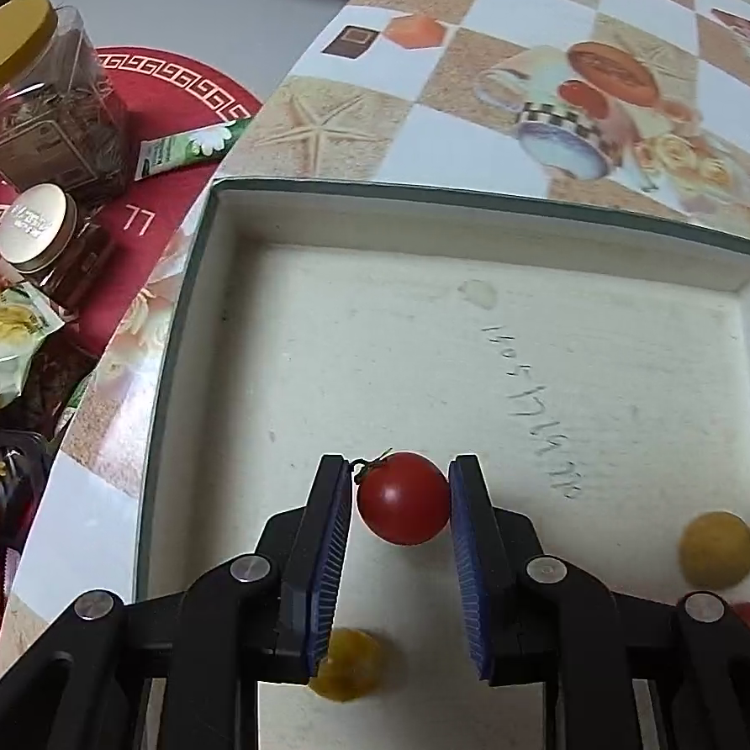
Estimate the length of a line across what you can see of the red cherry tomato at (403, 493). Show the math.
True span ~ 2.2 cm
Edge pixels: (403, 451), (403, 545)
Span in pixels = 545 - 451 = 94 px
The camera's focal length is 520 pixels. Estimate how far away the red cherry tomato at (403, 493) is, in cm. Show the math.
Depth = focal length * true span / span in pixels = 520 * 2.2 / 94 = 12.2 cm
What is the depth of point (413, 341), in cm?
17.2
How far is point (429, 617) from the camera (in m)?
0.14
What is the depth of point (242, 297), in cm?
17.6
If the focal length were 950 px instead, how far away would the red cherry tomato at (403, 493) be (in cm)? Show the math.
Depth = focal length * true span / span in pixels = 950 * 2.2 / 94 = 22.2 cm
